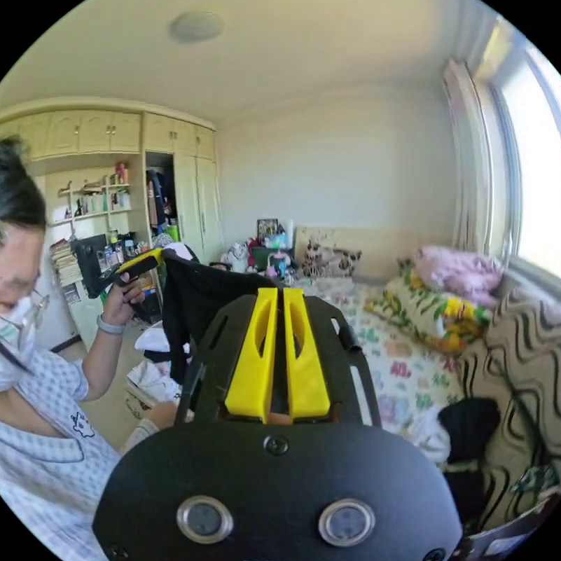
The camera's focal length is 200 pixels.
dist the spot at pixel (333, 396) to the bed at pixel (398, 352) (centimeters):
130
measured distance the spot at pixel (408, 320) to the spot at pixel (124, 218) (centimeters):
336
